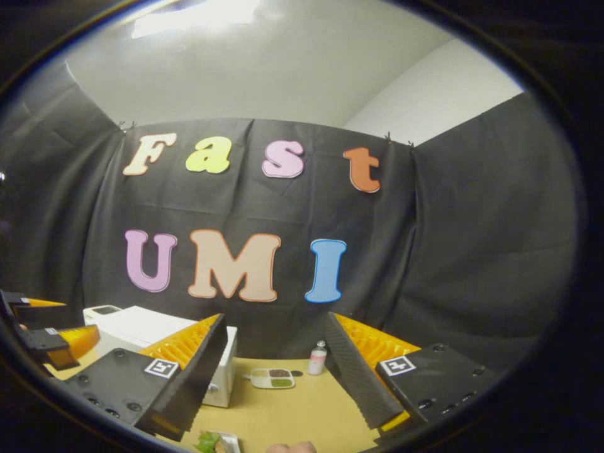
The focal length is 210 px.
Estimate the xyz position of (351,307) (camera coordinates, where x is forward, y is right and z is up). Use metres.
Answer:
(0.794, 0.224, -0.394)

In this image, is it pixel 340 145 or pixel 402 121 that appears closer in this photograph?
pixel 340 145

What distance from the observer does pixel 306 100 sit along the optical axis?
1.885m

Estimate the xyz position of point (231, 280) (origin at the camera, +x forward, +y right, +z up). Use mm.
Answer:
(730, -272, -244)

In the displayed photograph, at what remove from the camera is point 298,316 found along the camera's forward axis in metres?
0.757

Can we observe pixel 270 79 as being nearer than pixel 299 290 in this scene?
No

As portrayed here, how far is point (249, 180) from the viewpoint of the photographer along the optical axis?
0.835 meters

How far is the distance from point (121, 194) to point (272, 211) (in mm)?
785

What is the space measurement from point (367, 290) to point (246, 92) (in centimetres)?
227.0

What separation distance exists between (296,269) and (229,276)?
0.878 feet

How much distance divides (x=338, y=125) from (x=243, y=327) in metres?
2.655

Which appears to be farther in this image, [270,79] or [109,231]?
[270,79]

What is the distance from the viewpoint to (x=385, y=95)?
149.8 cm

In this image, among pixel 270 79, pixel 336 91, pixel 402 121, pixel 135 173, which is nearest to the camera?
pixel 135 173

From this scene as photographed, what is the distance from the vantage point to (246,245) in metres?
0.769

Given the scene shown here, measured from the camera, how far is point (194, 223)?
2.464 ft

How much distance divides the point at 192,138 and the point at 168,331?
0.997 meters

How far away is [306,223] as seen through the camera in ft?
2.716

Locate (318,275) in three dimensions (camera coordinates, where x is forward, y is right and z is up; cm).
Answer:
(79.8, 7.1, -22.7)

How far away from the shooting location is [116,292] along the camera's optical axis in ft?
1.919

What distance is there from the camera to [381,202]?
898 millimetres

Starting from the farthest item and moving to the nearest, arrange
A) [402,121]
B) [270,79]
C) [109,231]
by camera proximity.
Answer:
[270,79] > [402,121] > [109,231]

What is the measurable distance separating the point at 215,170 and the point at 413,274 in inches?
40.96
